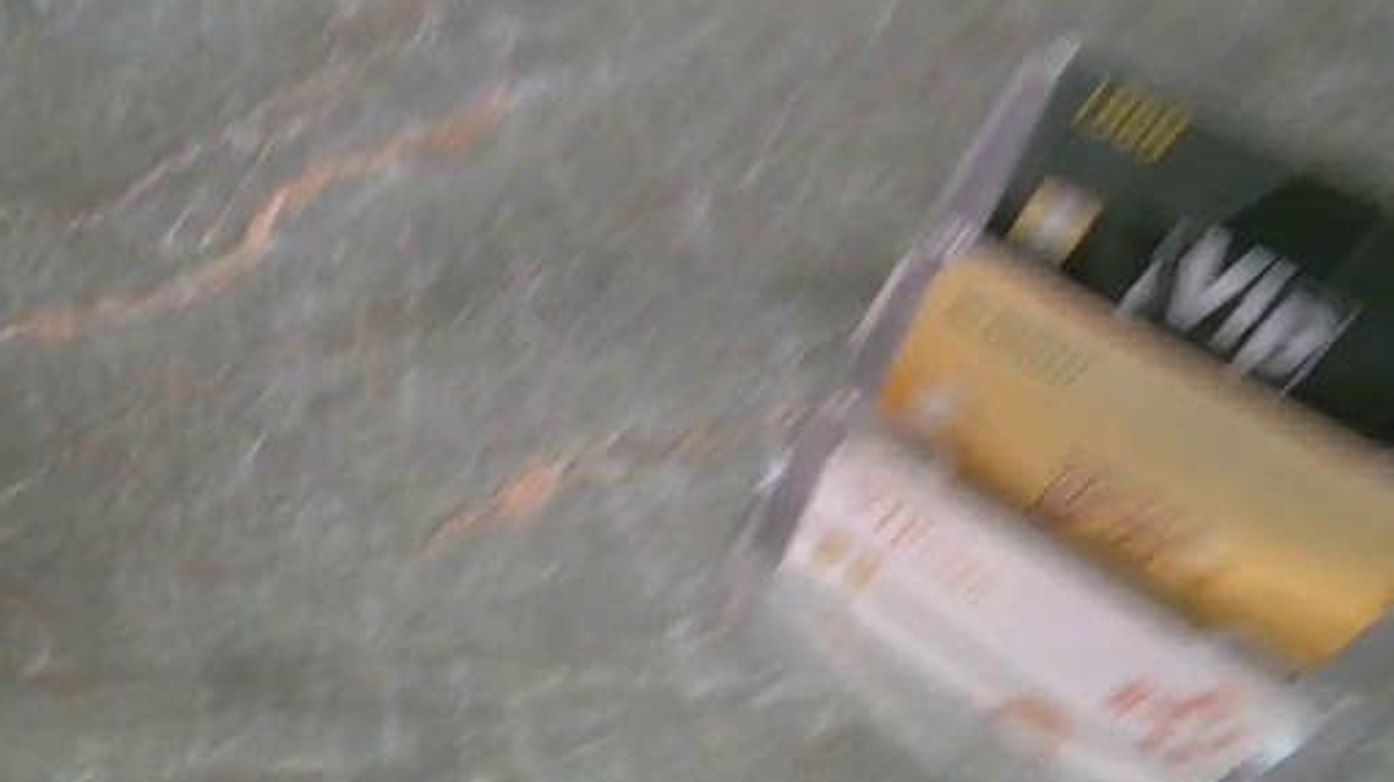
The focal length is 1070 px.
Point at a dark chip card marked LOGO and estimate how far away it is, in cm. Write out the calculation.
Position in the image: (1242, 304)
Edges: (1154, 260), (1326, 350)
Span in pixels = sqrt((1326 - 1154)**2 + (350 - 260)**2) = 194 px
Physical span ~ 3.0 cm
Distance = focal length * physical span / span in pixels = 1070 * 3.0 / 194 = 16.5 cm
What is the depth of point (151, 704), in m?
0.29
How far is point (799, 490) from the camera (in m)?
0.24
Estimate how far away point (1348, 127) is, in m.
0.22
